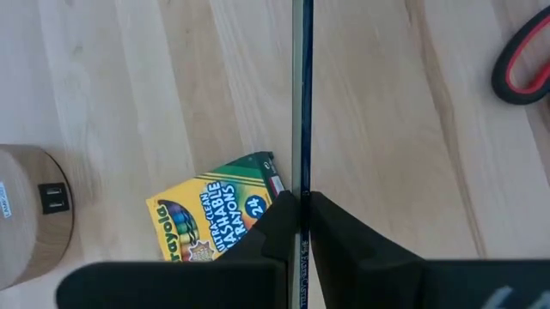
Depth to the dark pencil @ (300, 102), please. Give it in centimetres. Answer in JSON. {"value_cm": 9.3}
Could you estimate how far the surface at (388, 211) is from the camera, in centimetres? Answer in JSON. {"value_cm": 19.0}
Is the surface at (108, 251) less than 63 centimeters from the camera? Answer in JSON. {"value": true}
